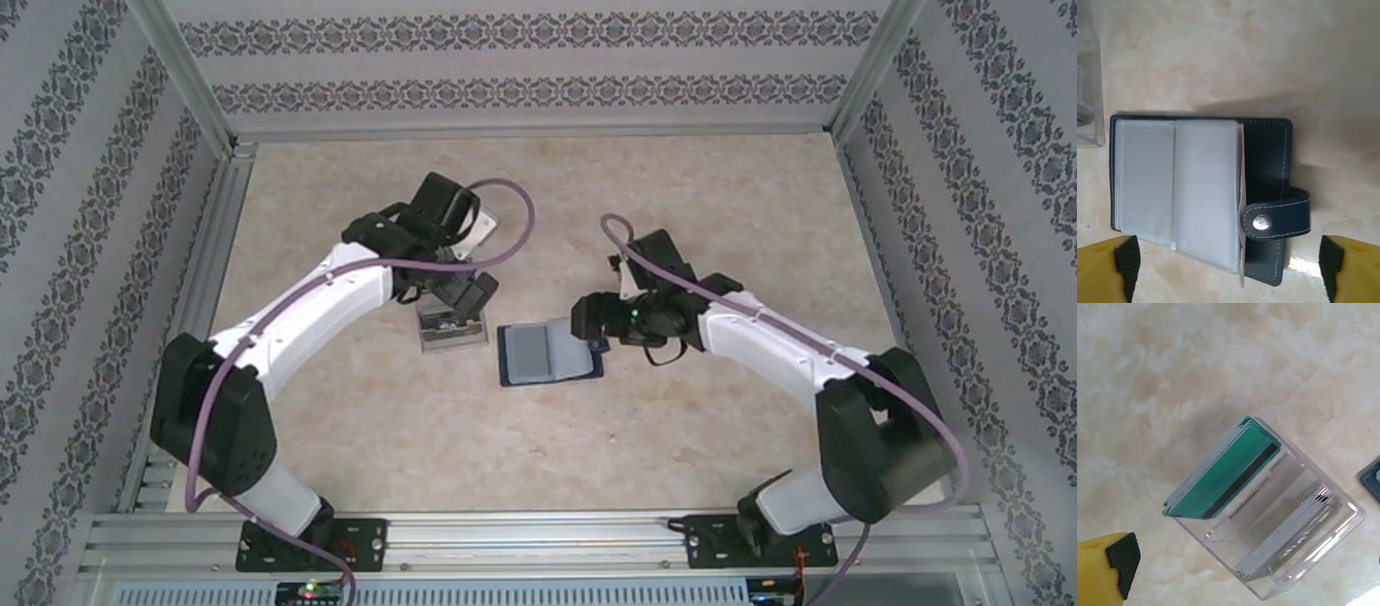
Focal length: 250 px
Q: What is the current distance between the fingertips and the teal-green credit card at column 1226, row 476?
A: 0.097 m
